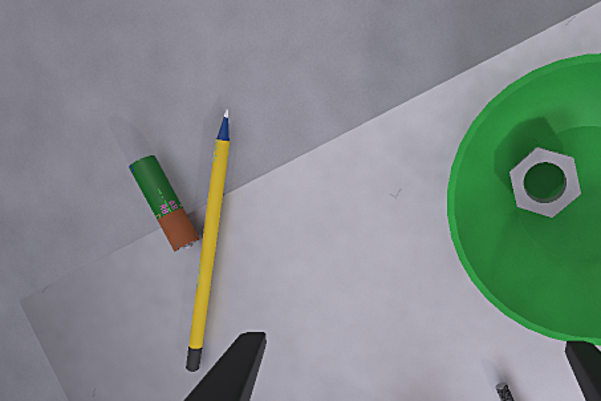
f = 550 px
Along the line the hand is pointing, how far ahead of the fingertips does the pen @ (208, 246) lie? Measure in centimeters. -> 14.4 cm in the pointing direction.
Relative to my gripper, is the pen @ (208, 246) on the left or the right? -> Left!
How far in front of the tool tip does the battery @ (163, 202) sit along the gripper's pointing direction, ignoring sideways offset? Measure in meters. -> About 0.148 m.
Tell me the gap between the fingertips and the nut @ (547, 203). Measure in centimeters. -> 11.5 cm.
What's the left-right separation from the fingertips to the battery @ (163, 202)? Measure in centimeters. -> It's 12.0 cm to the left.
